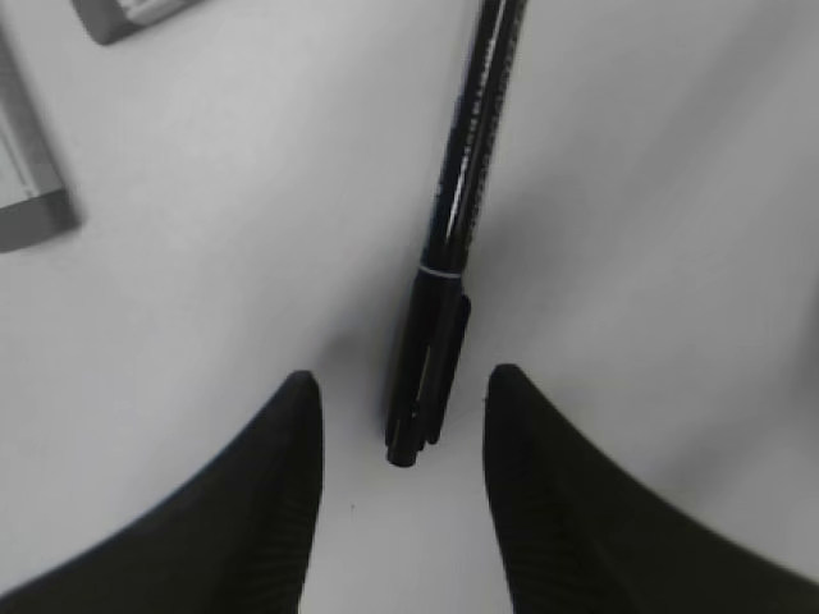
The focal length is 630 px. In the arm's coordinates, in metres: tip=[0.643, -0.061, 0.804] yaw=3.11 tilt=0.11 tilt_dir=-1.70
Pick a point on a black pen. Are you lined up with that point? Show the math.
Black pen: pixel (461, 218)
Where the gripper would land: (404, 379)
Gap right in the picture ≈ 0.011 m
Gap up in the picture ≈ 0.035 m
Picture right, in the arm's axes = (cos(yaw), sin(yaw)) = (cos(3.11), sin(3.11)) = (-1.000, 0.032)
Picture up, in the arm's axes = (-sin(yaw), cos(yaw)) = (-0.032, -1.000)
Move = gap right · picture right + gap up · picture up = 0.011 · (-1.000, 0.032) + 0.035 · (-0.032, -1.000) = (-0.012, -0.035) m
Target = tip + move = (0.643, -0.061) + (-0.012, -0.035) = (0.631, -0.096) m
Length of the move = √((-0.012)² + (-0.035)²) = 0.037 m
Lined up (within 0.02 m)? 0.037 ≥ 0.02, so no
